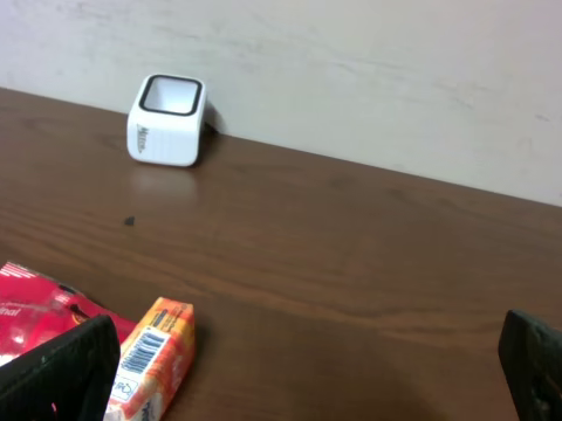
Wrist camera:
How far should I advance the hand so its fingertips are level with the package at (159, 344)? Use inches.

4

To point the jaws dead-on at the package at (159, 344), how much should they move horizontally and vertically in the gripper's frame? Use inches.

left by 3, down by 3

